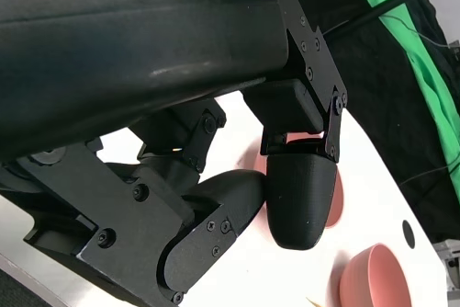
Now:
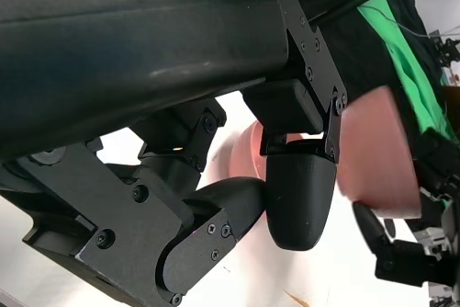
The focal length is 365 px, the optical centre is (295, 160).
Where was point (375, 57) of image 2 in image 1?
[396, 66]
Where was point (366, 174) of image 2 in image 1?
moved
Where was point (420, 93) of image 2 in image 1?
[440, 103]
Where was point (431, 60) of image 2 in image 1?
[451, 70]
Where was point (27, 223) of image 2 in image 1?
hidden
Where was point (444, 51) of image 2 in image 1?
out of view
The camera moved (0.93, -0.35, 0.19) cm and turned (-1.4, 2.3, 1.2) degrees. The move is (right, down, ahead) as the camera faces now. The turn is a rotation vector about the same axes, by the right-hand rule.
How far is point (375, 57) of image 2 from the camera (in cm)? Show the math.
Match in image 1: (396, 66)
Lens distortion: small
Without the rotation = (396, 66) rotated by (1.4, -2.3, -1.2) degrees = (379, 55)
Parallax in x = 379 - 375 = 4 px, too small to triangulate
Depth ≈ 85.8 cm
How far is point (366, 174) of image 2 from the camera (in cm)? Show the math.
Match in image 1: it moved, so can't triangulate
Depth ≈ 27.3 cm
